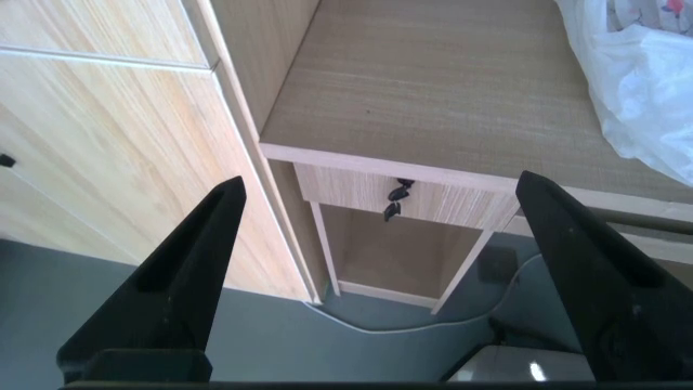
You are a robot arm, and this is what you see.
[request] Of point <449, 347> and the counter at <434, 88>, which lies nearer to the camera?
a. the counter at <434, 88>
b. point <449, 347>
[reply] a
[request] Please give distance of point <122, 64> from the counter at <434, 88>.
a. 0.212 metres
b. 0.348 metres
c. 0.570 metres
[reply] b
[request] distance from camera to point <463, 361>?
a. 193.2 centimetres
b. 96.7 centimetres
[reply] b
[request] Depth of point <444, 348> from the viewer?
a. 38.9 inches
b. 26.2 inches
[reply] a
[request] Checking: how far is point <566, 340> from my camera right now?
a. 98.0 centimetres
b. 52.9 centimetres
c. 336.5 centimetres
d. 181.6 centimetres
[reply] a
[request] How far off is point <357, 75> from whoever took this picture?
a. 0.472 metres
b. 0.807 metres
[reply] a
